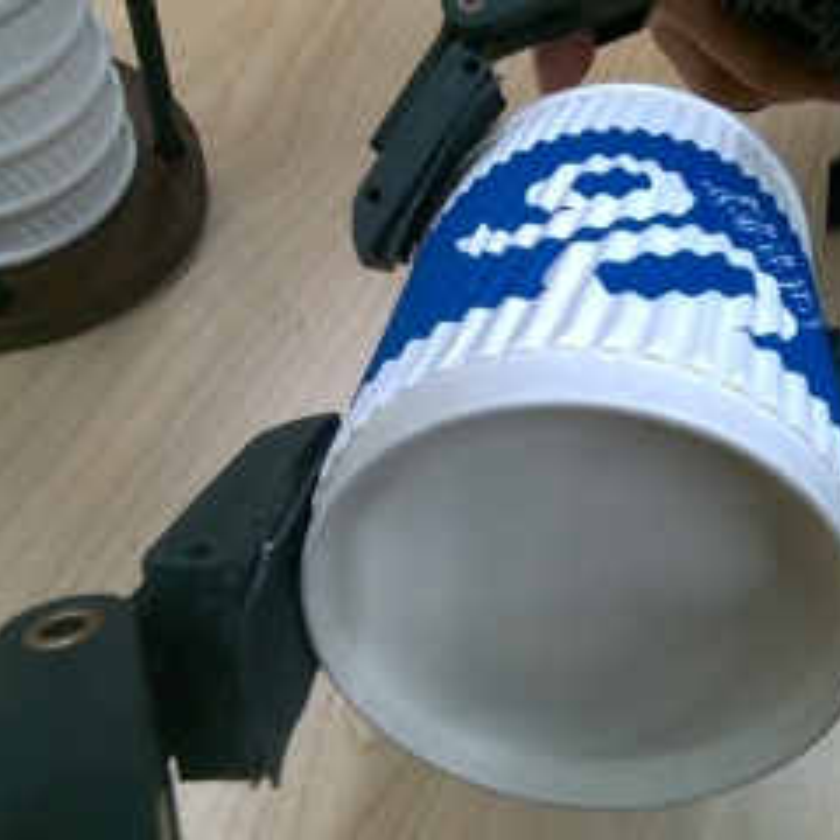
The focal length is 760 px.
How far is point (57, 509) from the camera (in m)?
0.171
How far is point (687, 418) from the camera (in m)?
0.061
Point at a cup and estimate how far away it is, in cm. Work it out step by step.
Location: (589, 589)
Endpoints: (317, 510), (838, 402)
Span in pixels = √((838 − 317)² + (510 − 402)²) = 532 px
Actual span ≈ 5.0 cm
Depth = focal length × actual span / span in pixels = 760 × 5.0 / 532 = 7.1 cm
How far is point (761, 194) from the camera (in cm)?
9.2
